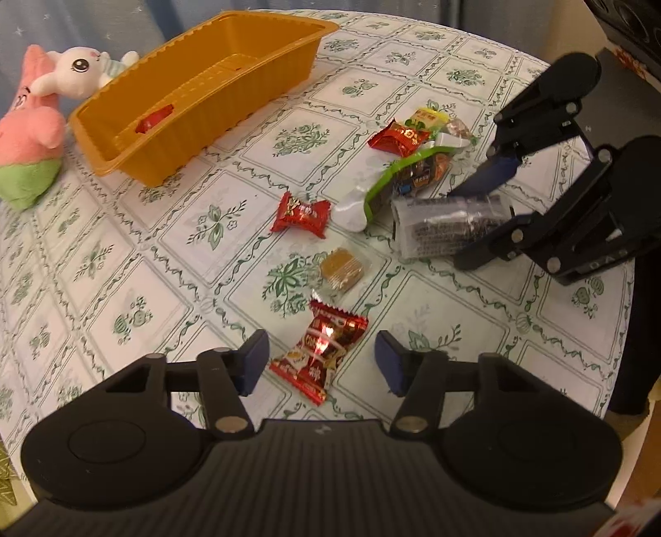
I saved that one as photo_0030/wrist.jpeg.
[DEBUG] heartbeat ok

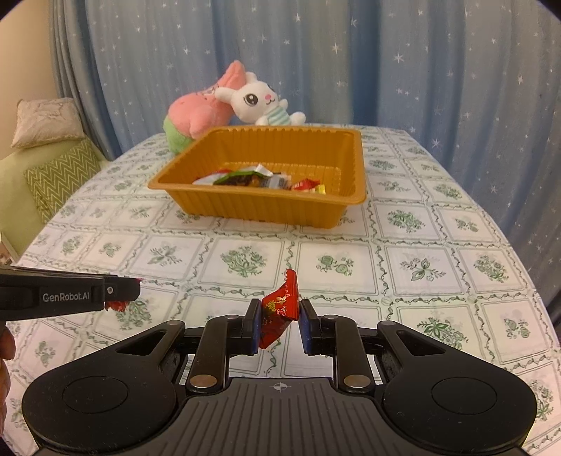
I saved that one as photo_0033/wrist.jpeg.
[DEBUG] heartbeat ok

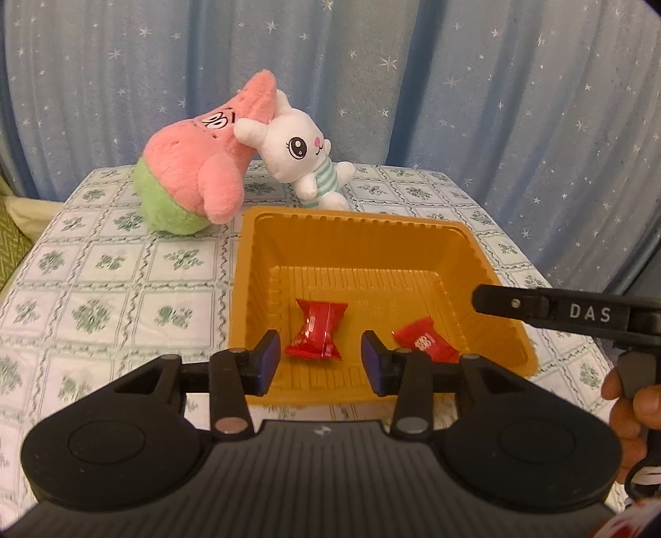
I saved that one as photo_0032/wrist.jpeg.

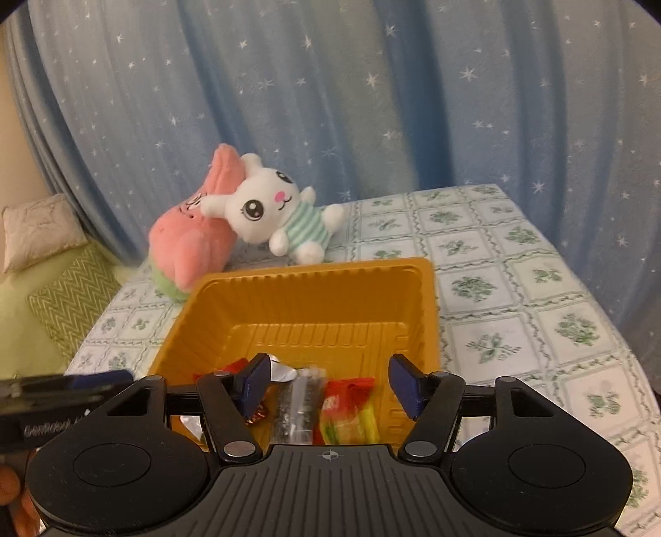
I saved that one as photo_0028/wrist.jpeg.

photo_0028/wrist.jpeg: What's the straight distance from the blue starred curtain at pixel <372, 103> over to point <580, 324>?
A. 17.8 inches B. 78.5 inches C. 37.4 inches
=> A.
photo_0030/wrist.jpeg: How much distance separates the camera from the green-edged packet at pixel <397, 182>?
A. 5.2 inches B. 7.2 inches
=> B.
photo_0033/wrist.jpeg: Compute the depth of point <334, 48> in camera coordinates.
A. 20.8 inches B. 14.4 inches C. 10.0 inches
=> A.
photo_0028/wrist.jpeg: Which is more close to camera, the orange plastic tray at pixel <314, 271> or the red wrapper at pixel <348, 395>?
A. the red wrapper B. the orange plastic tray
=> A.
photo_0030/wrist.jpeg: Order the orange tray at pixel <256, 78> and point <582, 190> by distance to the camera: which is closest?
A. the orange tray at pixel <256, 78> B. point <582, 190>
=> B.
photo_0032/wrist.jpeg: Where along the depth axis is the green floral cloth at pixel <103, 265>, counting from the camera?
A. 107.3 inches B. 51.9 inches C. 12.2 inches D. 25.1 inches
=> C.
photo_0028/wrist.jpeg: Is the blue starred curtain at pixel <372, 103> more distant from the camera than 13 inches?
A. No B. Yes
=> B.
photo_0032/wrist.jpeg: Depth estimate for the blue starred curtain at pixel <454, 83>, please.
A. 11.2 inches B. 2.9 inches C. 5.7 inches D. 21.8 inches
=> D.
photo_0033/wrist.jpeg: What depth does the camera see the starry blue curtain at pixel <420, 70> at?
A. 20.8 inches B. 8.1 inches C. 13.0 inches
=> A.
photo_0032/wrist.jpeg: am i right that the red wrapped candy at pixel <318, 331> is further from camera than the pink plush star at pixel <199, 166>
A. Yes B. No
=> B.
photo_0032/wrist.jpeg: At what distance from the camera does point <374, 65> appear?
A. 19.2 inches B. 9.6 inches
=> A.
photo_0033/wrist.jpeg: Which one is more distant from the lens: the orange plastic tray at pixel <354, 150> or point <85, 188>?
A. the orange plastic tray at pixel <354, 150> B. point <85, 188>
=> B.
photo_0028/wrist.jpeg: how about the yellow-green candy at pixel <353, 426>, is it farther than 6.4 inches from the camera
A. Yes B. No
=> A.
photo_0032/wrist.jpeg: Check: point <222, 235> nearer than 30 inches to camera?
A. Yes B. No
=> A.
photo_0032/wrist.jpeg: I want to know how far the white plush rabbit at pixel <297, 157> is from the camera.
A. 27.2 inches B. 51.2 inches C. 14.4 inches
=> C.
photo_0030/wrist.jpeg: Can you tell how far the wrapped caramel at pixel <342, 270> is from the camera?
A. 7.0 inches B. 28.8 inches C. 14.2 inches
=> A.
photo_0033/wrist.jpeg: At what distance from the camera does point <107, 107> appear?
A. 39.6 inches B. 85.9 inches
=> A.
